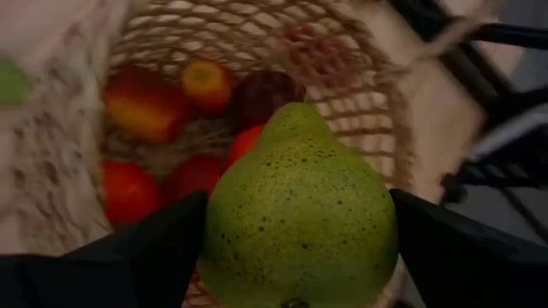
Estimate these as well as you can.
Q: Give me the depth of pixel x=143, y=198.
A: Roughly 28.3 centimeters.
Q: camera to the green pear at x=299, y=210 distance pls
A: Roughly 8.0 centimeters.
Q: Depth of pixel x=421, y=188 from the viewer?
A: Roughly 48.9 centimeters.
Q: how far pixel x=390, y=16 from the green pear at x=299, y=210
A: Roughly 54.2 centimeters.
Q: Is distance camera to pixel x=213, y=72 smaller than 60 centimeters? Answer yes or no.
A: Yes.
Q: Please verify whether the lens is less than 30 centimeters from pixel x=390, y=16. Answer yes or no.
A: No.
